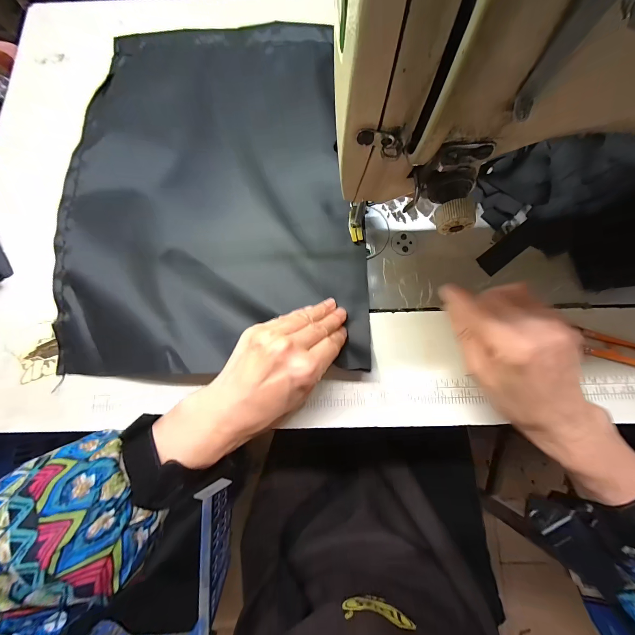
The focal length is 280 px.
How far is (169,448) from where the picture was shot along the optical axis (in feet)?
0.64

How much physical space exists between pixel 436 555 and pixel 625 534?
221mm

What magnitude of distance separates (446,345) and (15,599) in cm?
34.8

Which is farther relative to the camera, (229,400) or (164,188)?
(164,188)

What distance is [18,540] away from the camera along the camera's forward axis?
163 mm

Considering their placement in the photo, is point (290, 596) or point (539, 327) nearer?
point (539, 327)

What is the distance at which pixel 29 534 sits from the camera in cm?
16.6

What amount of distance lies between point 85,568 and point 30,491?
0.196 ft

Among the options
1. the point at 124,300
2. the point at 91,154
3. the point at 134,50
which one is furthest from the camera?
the point at 134,50

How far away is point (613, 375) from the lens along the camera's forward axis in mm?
262

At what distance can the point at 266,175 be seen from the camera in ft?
0.98

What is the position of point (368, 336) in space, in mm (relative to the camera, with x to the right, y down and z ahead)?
(50, 19, 269)

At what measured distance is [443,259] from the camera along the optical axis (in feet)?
0.94

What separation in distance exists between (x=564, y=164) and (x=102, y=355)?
1.649 ft

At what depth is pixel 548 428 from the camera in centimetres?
20.2

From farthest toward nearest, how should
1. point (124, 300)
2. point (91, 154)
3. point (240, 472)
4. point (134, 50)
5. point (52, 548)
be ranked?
1. point (240, 472)
2. point (134, 50)
3. point (91, 154)
4. point (124, 300)
5. point (52, 548)

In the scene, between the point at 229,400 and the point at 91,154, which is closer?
the point at 229,400

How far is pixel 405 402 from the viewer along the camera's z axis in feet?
0.86

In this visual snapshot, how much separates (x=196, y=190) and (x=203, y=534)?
522mm

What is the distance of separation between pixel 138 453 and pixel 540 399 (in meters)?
0.28

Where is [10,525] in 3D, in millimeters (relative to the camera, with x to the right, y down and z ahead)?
(-185, 125, 166)

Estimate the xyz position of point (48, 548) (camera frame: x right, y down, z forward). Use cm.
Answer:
(-15.5, 13.3, 15.9)

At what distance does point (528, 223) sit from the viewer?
29.1 centimetres
